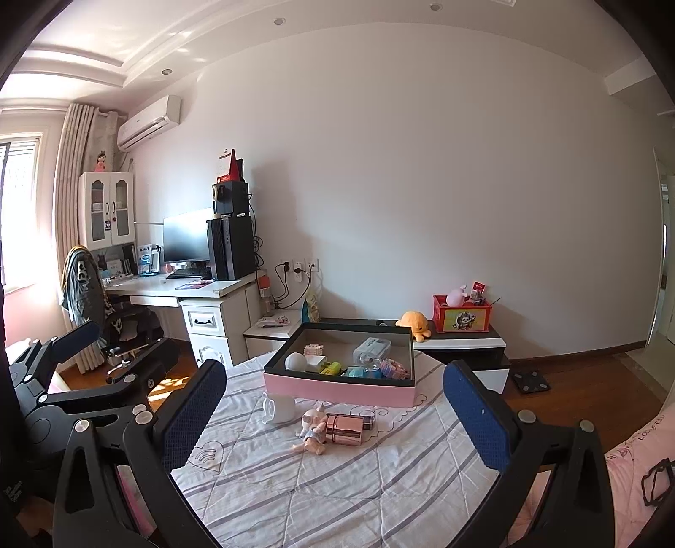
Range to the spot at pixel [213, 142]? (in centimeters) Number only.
159.8

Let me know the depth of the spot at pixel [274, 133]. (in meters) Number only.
1.505

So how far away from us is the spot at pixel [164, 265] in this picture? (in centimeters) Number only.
189.9

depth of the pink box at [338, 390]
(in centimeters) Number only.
43.7

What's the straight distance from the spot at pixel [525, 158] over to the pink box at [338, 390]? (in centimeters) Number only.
180.8

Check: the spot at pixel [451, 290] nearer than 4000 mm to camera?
Yes.

